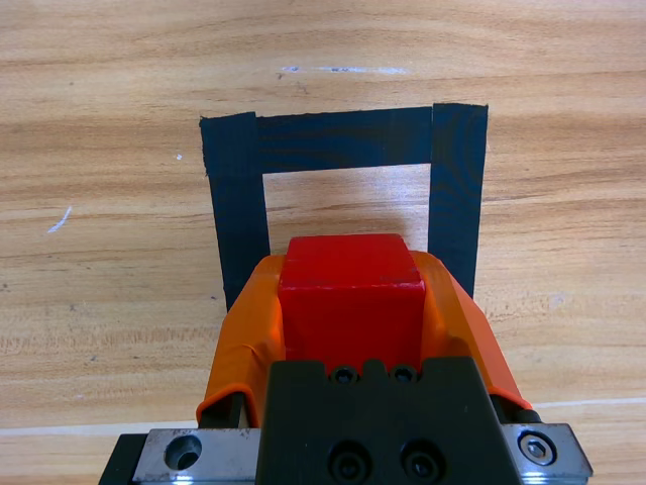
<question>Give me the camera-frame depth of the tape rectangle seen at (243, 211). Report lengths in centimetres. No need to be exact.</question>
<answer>15</answer>
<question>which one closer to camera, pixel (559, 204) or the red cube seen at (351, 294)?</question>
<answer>red cube seen at (351, 294)</answer>
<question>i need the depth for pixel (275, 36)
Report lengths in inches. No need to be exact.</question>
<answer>5</answer>
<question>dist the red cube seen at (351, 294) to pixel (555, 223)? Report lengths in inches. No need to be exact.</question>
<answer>4</answer>
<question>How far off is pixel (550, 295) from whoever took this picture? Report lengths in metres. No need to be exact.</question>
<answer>0.16</answer>
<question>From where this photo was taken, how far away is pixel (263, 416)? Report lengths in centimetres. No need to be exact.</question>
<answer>7</answer>
